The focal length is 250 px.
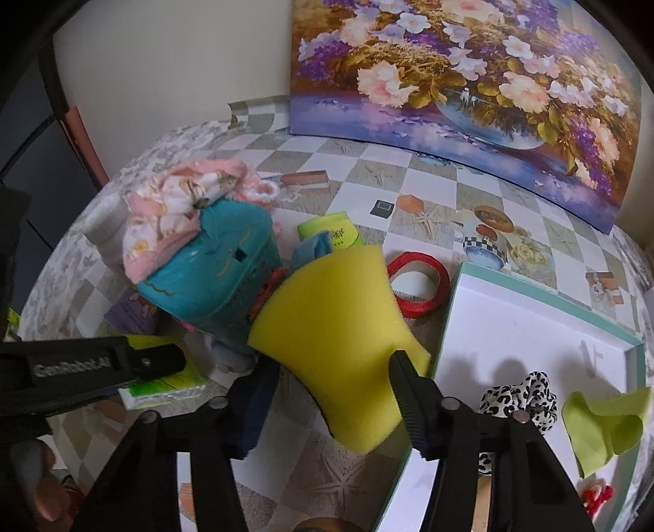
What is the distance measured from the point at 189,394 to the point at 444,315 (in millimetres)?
197

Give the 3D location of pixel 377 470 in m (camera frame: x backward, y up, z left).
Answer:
(-0.132, -0.120, -0.030)

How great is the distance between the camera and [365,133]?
0.32 meters

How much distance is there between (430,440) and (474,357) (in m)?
0.13

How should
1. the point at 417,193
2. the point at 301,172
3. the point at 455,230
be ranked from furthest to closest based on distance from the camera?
1. the point at 301,172
2. the point at 417,193
3. the point at 455,230

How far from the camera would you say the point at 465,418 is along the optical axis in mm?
65

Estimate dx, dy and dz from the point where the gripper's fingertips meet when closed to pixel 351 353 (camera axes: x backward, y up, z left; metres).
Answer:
(0.023, 0.008, -0.008)

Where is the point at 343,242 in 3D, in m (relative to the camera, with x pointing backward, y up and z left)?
(-0.199, 0.036, -0.010)

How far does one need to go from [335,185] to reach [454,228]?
144 millimetres

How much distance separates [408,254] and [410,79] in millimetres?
266

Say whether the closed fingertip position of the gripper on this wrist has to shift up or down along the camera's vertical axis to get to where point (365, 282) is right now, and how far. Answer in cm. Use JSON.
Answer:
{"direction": "up", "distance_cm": 3.9}

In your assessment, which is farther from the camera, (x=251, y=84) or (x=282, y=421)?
(x=251, y=84)

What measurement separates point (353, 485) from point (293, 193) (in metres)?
0.29

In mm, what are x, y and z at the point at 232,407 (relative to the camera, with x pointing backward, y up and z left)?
(-74, -40, 33)

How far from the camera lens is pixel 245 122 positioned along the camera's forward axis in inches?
16.28

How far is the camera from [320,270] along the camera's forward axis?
4.32 inches

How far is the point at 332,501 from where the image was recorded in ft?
0.40

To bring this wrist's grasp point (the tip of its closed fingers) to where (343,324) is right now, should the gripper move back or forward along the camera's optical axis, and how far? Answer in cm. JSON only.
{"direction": "back", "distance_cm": 2.2}

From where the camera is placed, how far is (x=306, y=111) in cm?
32.9

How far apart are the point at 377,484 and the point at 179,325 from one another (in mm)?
206

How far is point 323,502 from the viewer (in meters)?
0.12

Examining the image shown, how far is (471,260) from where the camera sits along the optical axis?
8.29 inches

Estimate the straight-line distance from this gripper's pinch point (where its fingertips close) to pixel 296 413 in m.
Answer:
0.06

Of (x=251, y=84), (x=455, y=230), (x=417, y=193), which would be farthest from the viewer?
(x=251, y=84)

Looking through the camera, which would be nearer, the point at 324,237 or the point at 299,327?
the point at 299,327

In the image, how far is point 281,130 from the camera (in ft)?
1.26

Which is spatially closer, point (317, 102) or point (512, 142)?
point (512, 142)
